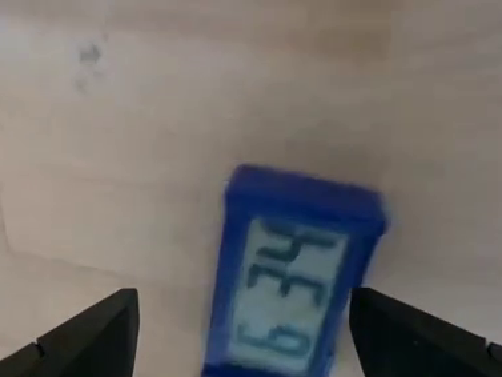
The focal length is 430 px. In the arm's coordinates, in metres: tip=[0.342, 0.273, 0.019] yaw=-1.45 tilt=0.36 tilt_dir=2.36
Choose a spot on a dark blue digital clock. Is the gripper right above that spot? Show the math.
Dark blue digital clock: at (296, 285)
Where the gripper would land: (242, 303)
Gap right in the picture ≈ 0.012 m
Gap up in the picture ≈ 0.010 m
Picture right, in the arm's axes = (cos(yaw), sin(yaw)) = (cos(-1.45), sin(-1.45)) = (0.121, -0.993)
Picture up, in the arm's axes = (-sin(yaw), cos(yaw)) = (0.993, 0.121)
Move = gap right × picture right + gap up × picture up = 0.012 × (0.121, -0.993) + 0.010 × (0.993, 0.121) = (0.011, -0.011) m
Goal = tip + move = (0.342, 0.273) + (0.011, -0.011) = (0.353, 0.262) m
Distance to move = √(0.011² + (-0.011)²) = 0.016 m
Lined up (within 0.02 m)? 0.016 < 0.02, so yes
